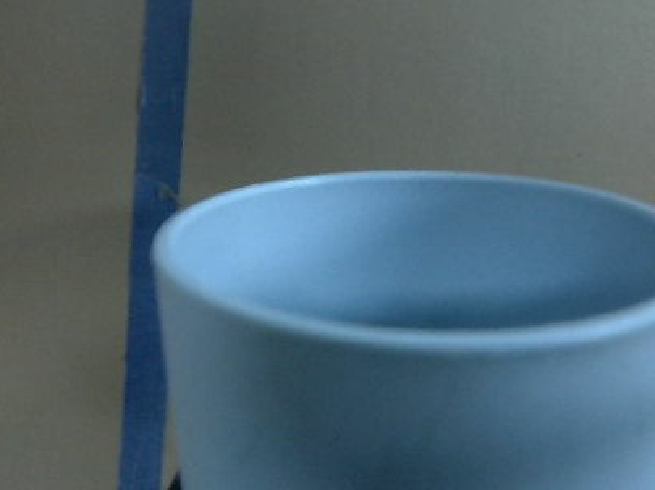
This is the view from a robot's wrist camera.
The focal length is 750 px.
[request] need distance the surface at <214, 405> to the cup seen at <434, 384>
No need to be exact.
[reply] That's roughly 39 millimetres.
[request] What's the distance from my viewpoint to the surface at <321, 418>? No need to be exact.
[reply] About 103 millimetres.
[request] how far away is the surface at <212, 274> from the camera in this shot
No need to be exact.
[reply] Close to 159 millimetres.
